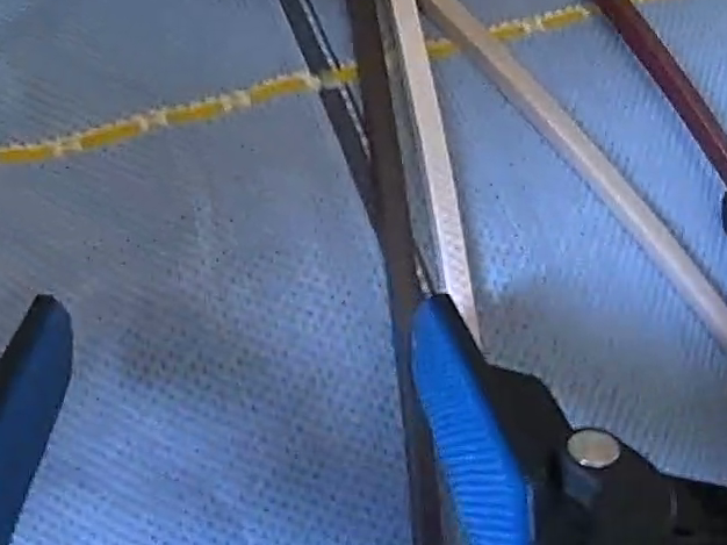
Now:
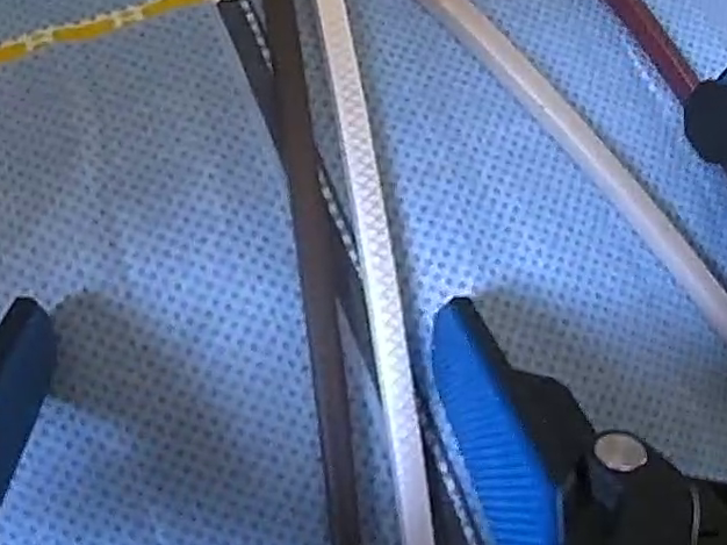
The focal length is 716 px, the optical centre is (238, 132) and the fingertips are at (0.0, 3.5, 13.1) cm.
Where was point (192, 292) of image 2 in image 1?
[297, 359]
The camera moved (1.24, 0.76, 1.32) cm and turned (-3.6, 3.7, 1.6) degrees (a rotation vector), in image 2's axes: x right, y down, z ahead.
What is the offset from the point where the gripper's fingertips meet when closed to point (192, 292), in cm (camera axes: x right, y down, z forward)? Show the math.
Match in image 1: (297, 359)
Lens distortion: small
Without the rotation = (297, 359) rotated by (3.6, -3.7, -1.6) degrees = (256, 309)
Disparity in x = 256 − 192 = 64 px
Pixels from centre = 256 − 238 = 18 px
Depth = (focal length × move right − pixels from centre × move ahead) ÷ disparity = (716 × 1.24 − 18 × 1.32) ÷ 64 = (887.84 − 23.76) ÷ 64 = 864.08 ÷ 64 = 13.5 cm
Right of the camera = (x − centre x) × depth ÷ focal length = (192 − 238) × 13.5 ÷ 716 = -0.9 cm
Down from the camera = (y − centre y) × depth ÷ focal length = (292 − 132) × 13.5 ÷ 716 = 3.0 cm
From the fingertips = (right, down, depth) − fingertips = (-0.9, 3.0, 13.5) − (0.0, 3.5, 13.1) = (-0.9, -0.5, 0.4) cm
Would closing now pinch that exact spot? maybe
